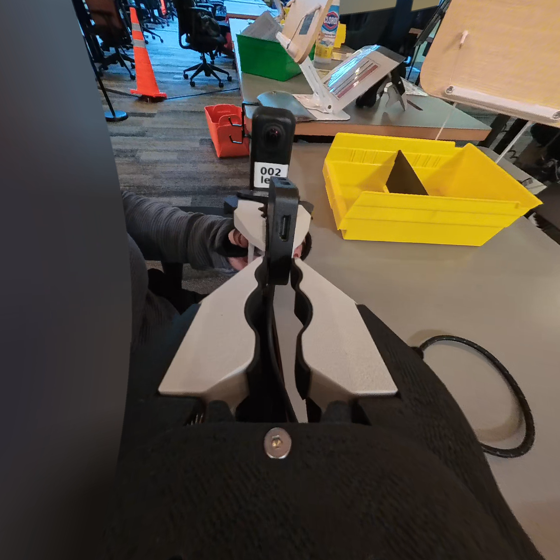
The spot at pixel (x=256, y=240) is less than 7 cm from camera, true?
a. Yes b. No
b
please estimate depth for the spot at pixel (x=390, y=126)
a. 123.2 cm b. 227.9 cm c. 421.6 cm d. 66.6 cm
d
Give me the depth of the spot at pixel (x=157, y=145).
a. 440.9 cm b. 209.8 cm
b
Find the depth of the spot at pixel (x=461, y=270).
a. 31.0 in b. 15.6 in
b
